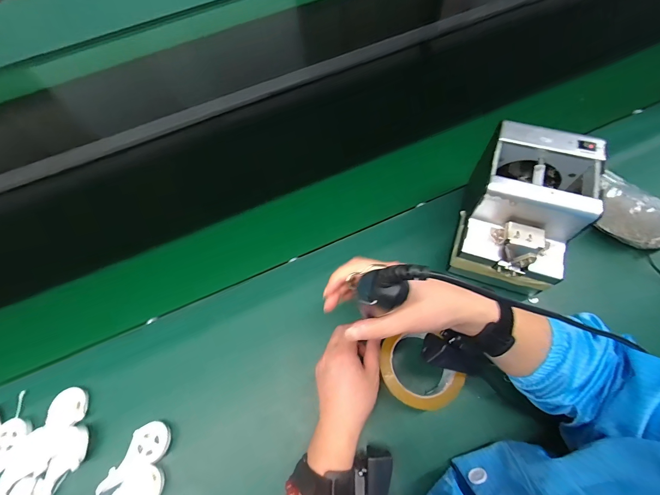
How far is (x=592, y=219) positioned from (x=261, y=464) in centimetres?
51.1

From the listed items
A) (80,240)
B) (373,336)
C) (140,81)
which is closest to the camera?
(373,336)

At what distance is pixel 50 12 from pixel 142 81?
627 millimetres

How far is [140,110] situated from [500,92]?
2265mm

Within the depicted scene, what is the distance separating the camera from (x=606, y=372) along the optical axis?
0.987ft

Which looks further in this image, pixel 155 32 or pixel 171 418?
pixel 155 32

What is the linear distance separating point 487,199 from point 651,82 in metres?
0.536

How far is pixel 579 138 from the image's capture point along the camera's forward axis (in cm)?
38.0

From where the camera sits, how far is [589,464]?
246 mm

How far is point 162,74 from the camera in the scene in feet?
6.886

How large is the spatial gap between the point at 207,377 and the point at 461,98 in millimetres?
1388

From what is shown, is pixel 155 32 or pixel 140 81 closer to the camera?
pixel 155 32

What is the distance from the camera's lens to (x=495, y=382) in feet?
1.216

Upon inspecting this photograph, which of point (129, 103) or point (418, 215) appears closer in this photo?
point (418, 215)

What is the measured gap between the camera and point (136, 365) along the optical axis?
453mm

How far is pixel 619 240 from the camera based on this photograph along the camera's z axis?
45.4 centimetres

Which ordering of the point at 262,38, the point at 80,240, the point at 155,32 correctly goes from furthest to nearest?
the point at 262,38 → the point at 155,32 → the point at 80,240

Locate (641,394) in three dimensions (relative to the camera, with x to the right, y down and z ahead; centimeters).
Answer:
(26.6, 12.6, 26.0)

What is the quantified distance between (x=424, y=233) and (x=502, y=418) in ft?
1.079

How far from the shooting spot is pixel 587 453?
25.3 cm

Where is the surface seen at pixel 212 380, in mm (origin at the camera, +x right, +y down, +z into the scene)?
(-167, 189, 433)

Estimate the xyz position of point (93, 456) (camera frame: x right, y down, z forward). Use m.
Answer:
(-0.314, 0.278, 0.405)

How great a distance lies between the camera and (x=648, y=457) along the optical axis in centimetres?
22.4
